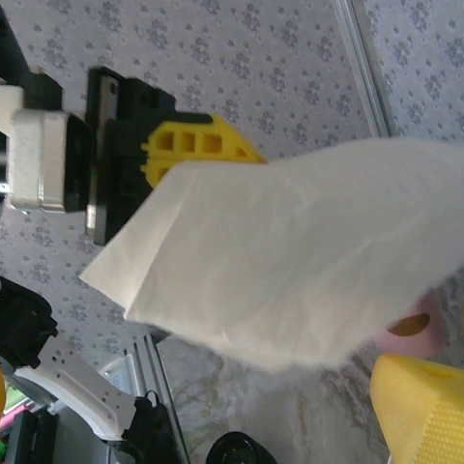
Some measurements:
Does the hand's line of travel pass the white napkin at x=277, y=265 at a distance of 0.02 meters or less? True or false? False
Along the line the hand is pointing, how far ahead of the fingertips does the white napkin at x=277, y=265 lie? 6.9 centimeters
